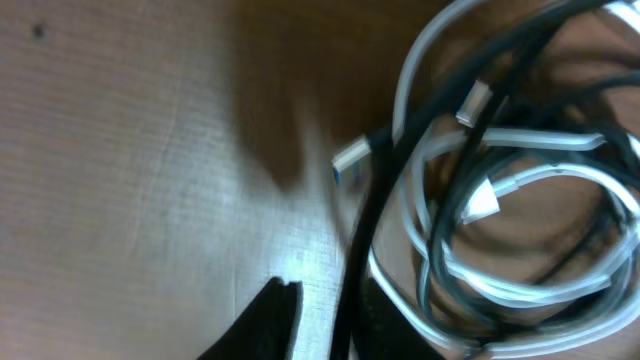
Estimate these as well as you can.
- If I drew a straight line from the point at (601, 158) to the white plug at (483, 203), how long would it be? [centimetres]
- It's about 4.2 centimetres.
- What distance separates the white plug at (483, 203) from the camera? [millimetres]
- The white plug at (483, 203) sits about 113 millimetres away.
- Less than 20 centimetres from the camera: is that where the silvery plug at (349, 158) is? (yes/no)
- yes
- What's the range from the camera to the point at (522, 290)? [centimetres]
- Looks like 12.5 centimetres.
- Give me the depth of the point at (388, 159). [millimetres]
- About 114 millimetres.
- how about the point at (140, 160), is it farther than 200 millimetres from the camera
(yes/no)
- no
